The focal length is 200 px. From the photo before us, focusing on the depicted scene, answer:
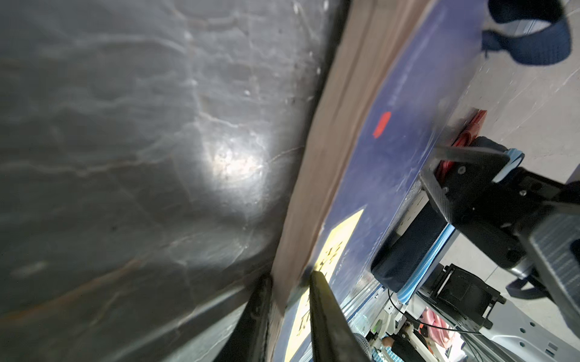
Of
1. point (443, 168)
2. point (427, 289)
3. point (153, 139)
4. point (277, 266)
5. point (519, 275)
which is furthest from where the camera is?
point (427, 289)

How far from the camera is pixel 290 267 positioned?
81 mm

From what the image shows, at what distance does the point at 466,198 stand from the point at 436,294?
320mm

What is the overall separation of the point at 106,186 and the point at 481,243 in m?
0.24

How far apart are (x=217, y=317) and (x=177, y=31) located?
0.09 meters

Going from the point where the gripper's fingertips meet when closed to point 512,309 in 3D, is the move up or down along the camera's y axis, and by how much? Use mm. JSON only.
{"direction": "down", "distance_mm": 150}

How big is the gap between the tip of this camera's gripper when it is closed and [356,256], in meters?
0.09

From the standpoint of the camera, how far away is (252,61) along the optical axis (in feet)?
0.14

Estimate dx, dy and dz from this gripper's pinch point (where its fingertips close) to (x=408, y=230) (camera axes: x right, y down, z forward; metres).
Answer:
(0.141, 0.014, 0.145)

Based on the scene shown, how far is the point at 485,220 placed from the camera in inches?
6.77

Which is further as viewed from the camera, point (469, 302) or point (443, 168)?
point (469, 302)

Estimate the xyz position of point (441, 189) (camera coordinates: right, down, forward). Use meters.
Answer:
(0.147, 0.016, 0.197)

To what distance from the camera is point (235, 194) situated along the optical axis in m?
0.06

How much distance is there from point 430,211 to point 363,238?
13.6cm

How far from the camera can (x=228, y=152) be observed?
50mm

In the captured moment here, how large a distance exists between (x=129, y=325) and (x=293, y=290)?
0.175 feet

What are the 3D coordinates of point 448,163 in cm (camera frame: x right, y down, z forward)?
(19.2, -1.0, 24.5)

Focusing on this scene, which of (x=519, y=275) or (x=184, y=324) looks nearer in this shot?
(x=184, y=324)

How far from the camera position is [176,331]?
0.07 meters

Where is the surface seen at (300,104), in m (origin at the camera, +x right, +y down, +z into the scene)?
(0.003, -0.018, 0.057)

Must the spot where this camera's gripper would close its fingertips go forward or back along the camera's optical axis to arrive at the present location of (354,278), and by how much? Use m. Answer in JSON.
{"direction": "forward", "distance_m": 0.113}

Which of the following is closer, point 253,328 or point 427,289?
point 253,328

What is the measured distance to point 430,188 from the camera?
19.8cm

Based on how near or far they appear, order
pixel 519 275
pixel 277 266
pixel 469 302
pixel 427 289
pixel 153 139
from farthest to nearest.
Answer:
pixel 427 289, pixel 469 302, pixel 519 275, pixel 277 266, pixel 153 139

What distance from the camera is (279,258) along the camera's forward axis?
3.29 inches

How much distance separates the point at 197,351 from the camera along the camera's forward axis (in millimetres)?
82

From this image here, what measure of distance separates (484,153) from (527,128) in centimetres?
59.0
